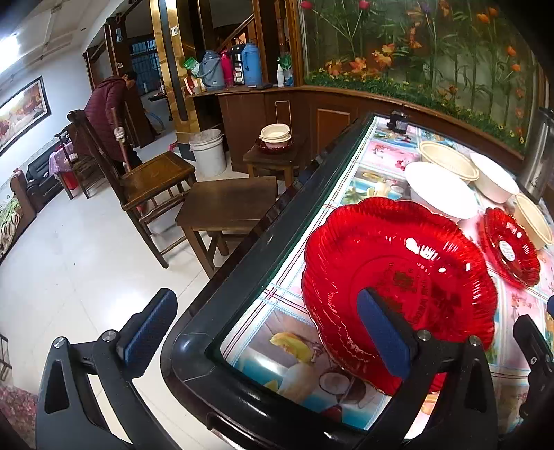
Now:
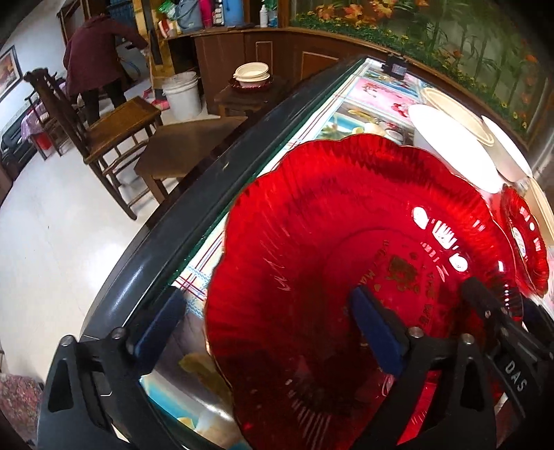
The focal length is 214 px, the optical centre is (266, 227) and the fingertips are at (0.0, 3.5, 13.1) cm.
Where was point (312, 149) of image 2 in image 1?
[343, 211]
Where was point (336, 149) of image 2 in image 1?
[357, 209]
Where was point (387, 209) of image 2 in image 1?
[391, 244]
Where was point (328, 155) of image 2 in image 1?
[352, 213]
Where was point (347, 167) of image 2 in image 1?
[364, 219]
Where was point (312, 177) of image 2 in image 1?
[343, 227]
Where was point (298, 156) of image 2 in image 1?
[335, 215]
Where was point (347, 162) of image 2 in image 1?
[365, 216]
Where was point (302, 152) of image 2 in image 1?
[337, 213]
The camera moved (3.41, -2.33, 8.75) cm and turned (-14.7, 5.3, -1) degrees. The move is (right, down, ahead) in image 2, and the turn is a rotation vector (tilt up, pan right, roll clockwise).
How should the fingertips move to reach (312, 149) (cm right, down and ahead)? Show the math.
In image 1: (343, 211)
Lens distortion: too large to triangulate
Depth ≈ 15.7 cm
Right of the camera ≈ 3.6 cm
Down from the camera ≈ -6.1 cm
From the fingertips = (right, down, depth) − fingertips = (3.6, -6.1, 15.7) − (0.0, 3.5, 13.1) = (3.6, -9.6, 2.6) cm
Between the fingers? no
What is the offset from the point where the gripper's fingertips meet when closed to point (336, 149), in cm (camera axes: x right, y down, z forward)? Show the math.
In image 1: (357, 209)
Lens distortion: small
With the camera's turn undone = (357, 209) rotated by (14.7, -5.3, 1) degrees = (339, 154)
Parallax in y = 154 − 149 = 5 px, too small to triangulate
Depth ≈ 16.0 cm
Right of the camera ≈ 5.7 cm
Down from the camera ≈ -6.3 cm
From the fingertips = (right, down, depth) − fingertips = (5.7, -6.3, 16.0) − (0.0, 3.5, 13.1) = (5.7, -9.8, 2.9) cm
Between the fingers? no
